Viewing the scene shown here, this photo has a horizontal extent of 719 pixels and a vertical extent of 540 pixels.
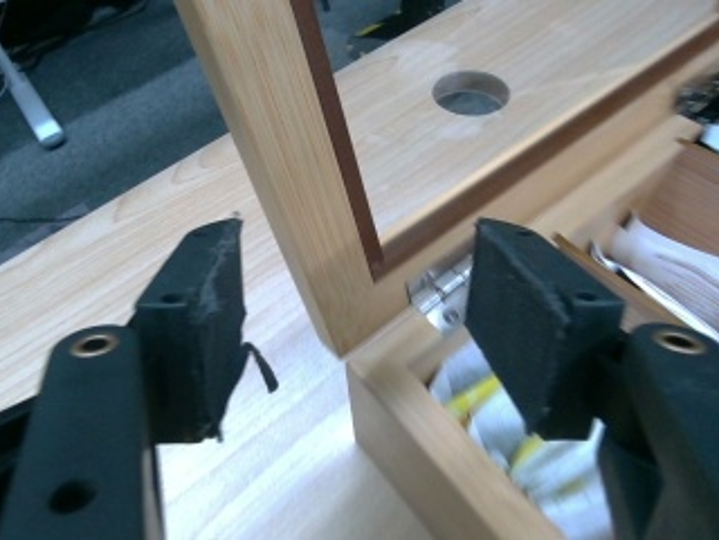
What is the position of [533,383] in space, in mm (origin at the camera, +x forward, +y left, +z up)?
(87, -30, -20)

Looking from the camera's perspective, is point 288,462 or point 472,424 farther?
point 288,462

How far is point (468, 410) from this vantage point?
156mm

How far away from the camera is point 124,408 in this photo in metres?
0.058

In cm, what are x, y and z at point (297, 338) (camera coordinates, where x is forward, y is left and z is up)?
(22.6, 2.9, -3.2)

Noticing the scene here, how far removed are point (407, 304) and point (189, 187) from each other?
7.58 inches

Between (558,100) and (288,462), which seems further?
(558,100)

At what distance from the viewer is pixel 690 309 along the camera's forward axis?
0.607 ft

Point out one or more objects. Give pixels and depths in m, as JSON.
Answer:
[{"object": "small metal hinge", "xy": [434, 282], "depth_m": 0.151}]

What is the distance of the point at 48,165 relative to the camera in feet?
4.271

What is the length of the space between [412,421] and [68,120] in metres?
1.651

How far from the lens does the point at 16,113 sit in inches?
57.05

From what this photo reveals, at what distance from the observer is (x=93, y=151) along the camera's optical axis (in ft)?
4.362

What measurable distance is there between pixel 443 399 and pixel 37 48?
2050mm

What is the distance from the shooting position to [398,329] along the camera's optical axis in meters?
0.144

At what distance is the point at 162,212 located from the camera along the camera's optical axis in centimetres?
27.7

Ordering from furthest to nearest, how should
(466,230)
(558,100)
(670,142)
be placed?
(558,100) > (670,142) > (466,230)

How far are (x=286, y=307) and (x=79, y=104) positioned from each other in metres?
1.581
